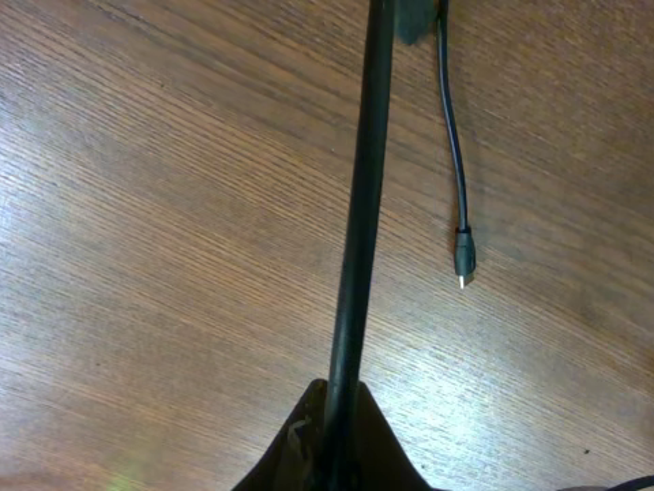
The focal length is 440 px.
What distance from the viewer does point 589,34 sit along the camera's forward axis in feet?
0.502

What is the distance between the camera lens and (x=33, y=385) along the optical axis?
23.3 cm

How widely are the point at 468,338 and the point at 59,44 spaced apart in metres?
0.208

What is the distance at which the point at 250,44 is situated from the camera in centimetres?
16.0

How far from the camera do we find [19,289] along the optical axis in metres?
0.209

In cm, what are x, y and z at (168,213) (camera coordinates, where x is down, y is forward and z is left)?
(-1.3, 19.0, 6.7)

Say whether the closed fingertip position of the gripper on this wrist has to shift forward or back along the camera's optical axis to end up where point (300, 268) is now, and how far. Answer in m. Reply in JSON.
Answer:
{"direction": "forward", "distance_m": 0.103}

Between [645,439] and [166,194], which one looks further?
[645,439]

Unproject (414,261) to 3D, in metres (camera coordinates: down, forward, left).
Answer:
(0.007, 0.194, -0.039)

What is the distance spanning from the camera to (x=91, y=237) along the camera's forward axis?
196mm

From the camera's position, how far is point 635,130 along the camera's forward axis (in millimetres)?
166

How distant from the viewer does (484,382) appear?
22.1 centimetres

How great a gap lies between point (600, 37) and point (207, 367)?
8.64 inches

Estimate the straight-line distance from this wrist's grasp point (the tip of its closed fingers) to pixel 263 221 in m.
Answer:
0.108

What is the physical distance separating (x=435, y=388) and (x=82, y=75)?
207 millimetres

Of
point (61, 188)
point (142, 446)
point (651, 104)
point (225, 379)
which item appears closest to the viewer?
point (651, 104)

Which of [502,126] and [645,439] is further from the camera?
[645,439]

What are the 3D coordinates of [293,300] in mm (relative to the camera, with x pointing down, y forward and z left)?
(25, 205, 15)

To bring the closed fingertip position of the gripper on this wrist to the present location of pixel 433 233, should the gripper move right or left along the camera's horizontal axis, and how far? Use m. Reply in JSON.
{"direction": "right", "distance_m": 0.043}

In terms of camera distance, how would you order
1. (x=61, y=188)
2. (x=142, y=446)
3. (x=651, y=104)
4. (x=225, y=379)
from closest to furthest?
(x=651, y=104) < (x=61, y=188) < (x=225, y=379) < (x=142, y=446)

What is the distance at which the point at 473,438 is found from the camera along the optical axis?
0.238 meters

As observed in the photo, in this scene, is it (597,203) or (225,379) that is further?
(225,379)

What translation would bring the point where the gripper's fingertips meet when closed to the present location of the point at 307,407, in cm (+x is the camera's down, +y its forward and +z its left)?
(-0.5, -1.6, 0.7)

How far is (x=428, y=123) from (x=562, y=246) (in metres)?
0.081

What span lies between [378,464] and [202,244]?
151 mm

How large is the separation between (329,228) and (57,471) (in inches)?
8.69

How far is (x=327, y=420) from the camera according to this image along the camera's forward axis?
0.242ft
